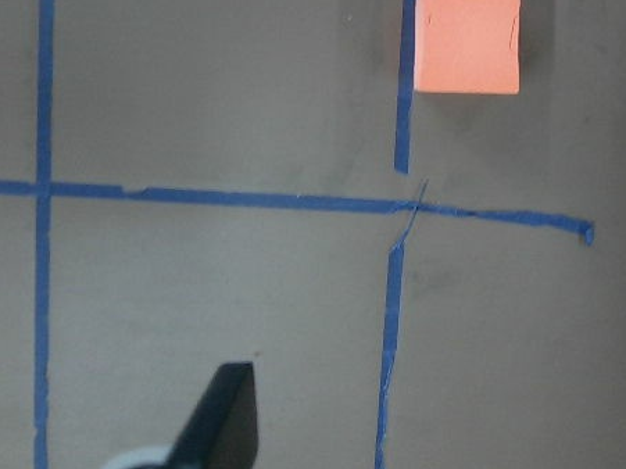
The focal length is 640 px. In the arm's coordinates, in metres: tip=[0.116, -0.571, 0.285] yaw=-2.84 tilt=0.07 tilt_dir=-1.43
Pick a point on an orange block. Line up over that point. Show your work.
Orange block: pixel (467, 21)
Spot straight below the gripper: (416, 212)
Gap right in the picture ≈ 0.031 m
Gap up in the picture ≈ 0.119 m
Picture right, in the arm's axes = (cos(yaw), sin(yaw)) = (cos(-2.84), sin(-2.84)) = (-0.955, -0.297)
Picture up, in the arm's axes = (-sin(yaw), cos(yaw)) = (0.297, -0.955)
Move = gap right × picture right + gap up × picture up = 0.031 × (-0.955, -0.297) + 0.119 × (0.297, -0.955) = (0.006, -0.123) m
New position = tip + move = (0.116, -0.571) + (0.006, -0.123) = (0.122, -0.694) m
Distance to move = √(0.006² + (-0.123)²) = 0.123 m
Already lined up (within 0.02 m)? 0.123 ≥ 0.02, so no
